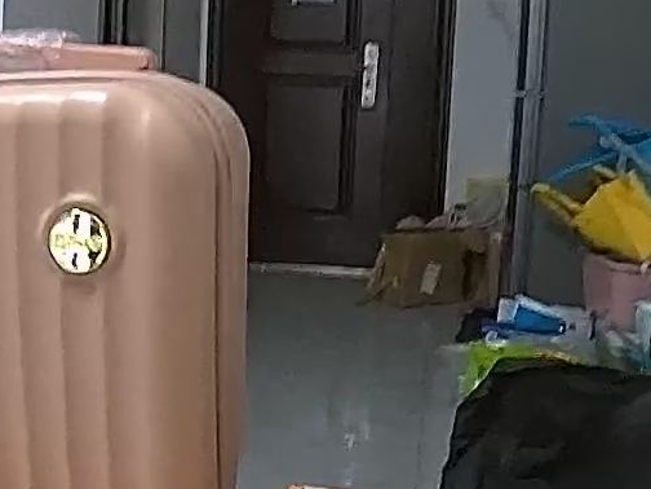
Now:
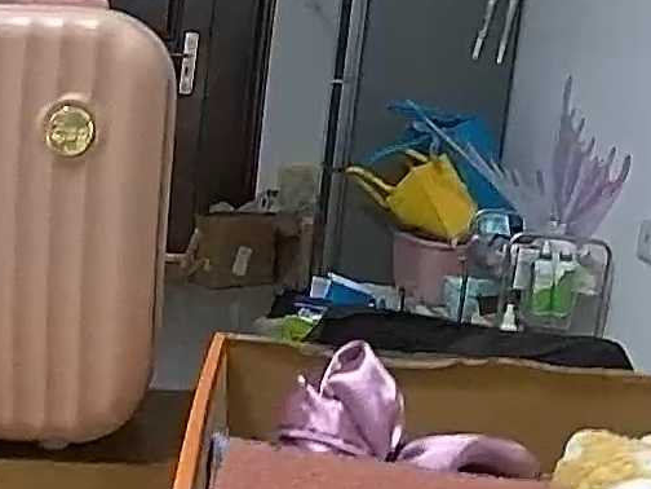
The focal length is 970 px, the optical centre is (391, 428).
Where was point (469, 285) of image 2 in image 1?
out of view
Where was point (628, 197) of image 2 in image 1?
out of view
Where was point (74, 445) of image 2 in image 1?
out of view
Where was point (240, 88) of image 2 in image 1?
[425, 98]
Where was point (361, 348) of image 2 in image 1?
out of view
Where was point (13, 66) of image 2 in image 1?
[3, 162]
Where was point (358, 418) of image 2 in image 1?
out of view
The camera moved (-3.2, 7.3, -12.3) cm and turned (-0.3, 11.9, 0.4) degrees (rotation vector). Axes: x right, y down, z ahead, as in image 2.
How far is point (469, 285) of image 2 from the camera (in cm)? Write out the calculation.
In image 1: out of view, so can't triangulate
Depth by eye ≈ 240.4 cm
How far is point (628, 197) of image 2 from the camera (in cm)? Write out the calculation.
In image 1: out of view, so can't triangulate
Depth by eye ≈ 209.1 cm
